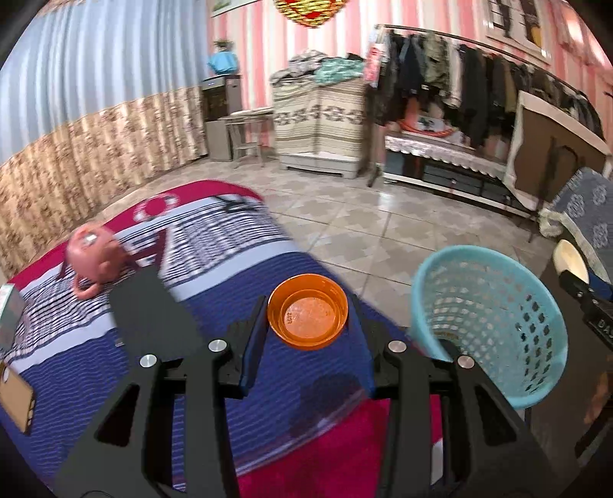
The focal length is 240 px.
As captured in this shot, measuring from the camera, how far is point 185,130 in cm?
226.1

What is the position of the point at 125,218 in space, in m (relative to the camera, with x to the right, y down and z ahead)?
(-0.323, -0.044, 0.330)

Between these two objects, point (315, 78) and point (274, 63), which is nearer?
point (315, 78)

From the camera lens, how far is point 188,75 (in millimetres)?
1952

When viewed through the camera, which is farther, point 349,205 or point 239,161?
point 239,161

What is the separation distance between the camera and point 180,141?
7.428ft

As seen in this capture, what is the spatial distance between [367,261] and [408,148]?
110.7 cm

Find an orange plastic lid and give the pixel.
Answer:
(307, 311)

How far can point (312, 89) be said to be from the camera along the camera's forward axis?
61.20 inches

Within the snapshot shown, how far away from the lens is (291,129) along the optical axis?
1.813 metres

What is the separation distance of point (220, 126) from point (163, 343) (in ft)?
8.743

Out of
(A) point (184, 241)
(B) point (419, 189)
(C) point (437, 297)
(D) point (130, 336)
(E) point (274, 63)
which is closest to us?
(D) point (130, 336)

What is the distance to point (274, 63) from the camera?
1.943m

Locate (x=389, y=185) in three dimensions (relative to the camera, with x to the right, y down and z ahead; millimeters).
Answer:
(674, -474, 1796)

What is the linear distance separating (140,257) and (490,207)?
2.164 m

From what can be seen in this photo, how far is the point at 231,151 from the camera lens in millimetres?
2445

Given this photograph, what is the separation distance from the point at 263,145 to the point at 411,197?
1624 millimetres

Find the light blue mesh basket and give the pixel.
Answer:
[494, 326]

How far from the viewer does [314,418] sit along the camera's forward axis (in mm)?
131

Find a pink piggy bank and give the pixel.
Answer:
(94, 261)
